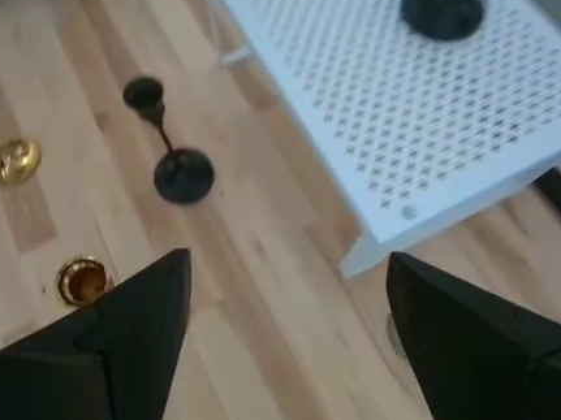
Which side should I shove the black candle stick holder at [185, 173] from, right or left, so it slides out of the frame across the closer side edge?
right
A vertical line starts at the photo's centre and slides sideways. To reach a side edge without ever crossing the gold holder at [83, 282], which way should it slide, left or right?
right
